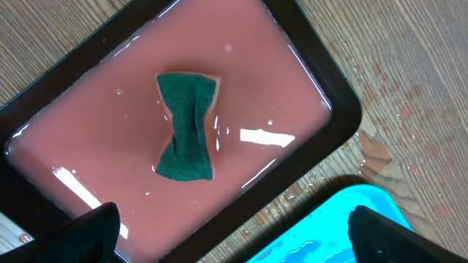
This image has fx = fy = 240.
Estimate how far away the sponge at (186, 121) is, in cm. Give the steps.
Actual size: about 8.9 cm
Opposite edges: (186, 180), (187, 72)
Apparent size = sqrt((187 - 186)^2 + (180 - 72)^2) = 108 px
Depth = focal length * actual size / apparent size = 240 * 8.9 / 108 = 19.8 cm
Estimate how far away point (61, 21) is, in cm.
19.5
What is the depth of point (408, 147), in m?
0.26
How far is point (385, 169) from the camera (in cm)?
26.0
